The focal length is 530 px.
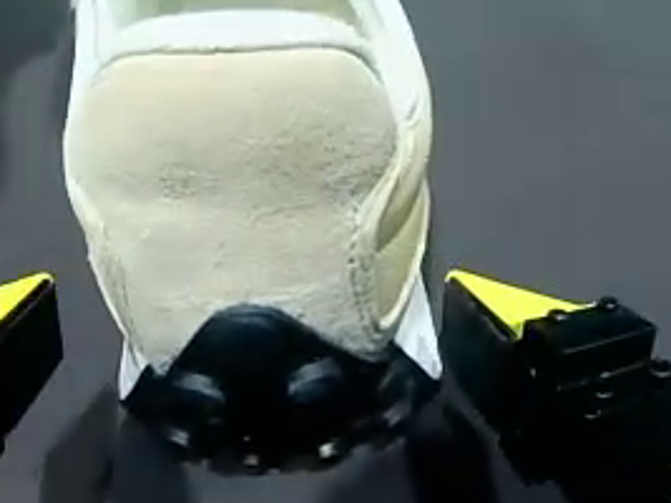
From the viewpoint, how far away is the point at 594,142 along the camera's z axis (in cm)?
21.0

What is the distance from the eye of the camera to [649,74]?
232 mm

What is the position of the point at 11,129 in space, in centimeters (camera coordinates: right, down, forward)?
(-15.7, -5.2, 22.1)

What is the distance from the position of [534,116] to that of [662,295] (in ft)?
0.321

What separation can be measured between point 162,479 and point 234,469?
0.022 metres

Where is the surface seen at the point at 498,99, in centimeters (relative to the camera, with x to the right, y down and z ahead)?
(7.5, -6.4, 22.5)

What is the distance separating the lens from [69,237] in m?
0.189

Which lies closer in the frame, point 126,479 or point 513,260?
point 126,479

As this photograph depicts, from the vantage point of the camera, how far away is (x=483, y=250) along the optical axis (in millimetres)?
186

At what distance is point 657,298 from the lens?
16.9cm

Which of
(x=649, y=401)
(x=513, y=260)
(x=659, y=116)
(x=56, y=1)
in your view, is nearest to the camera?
(x=649, y=401)

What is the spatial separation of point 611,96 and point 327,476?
0.202 meters

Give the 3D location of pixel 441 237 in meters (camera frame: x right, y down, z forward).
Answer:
(0.037, -0.004, 0.189)

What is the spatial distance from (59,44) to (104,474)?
9.36 inches

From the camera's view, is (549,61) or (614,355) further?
(549,61)

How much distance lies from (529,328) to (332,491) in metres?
0.086

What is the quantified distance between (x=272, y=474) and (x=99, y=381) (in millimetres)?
63

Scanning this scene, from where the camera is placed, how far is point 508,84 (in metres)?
0.231

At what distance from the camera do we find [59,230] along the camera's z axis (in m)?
0.191

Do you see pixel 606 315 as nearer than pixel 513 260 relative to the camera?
Yes

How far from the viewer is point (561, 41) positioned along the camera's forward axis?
24.7 cm

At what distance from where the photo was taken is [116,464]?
146 mm

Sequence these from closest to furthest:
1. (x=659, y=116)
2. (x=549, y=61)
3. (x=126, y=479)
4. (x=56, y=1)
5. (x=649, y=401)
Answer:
(x=649, y=401), (x=126, y=479), (x=659, y=116), (x=549, y=61), (x=56, y=1)
